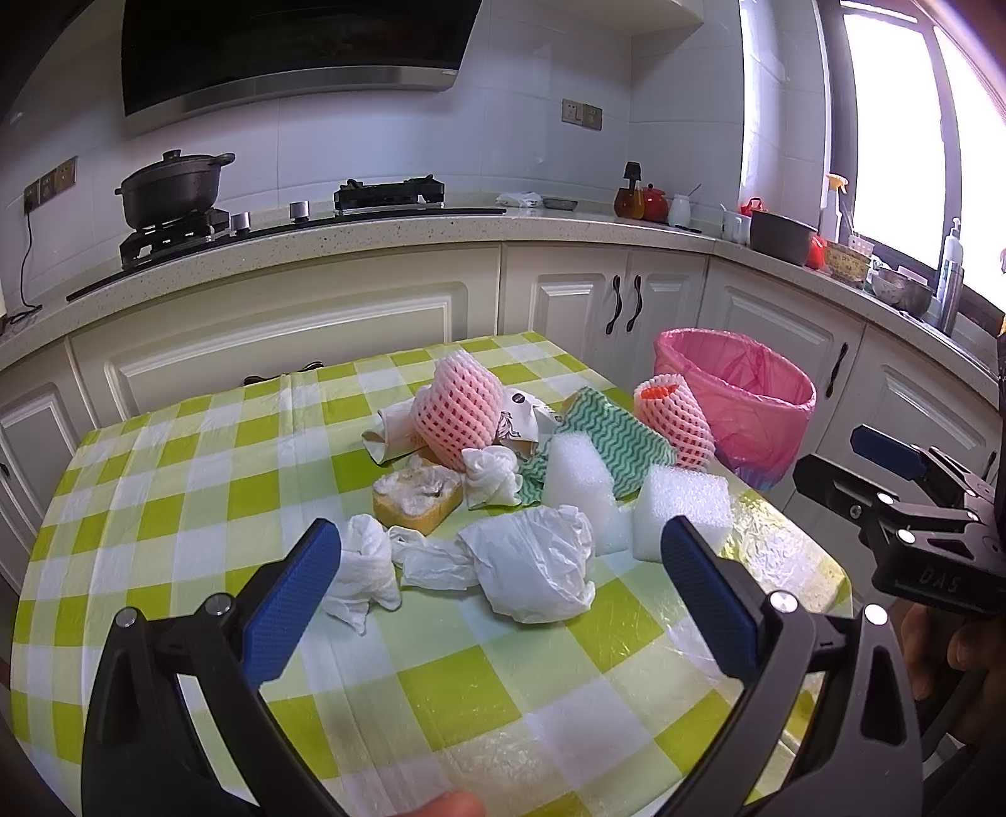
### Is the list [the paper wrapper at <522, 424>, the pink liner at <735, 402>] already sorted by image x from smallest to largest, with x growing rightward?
yes

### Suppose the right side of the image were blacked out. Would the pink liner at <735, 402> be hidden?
yes

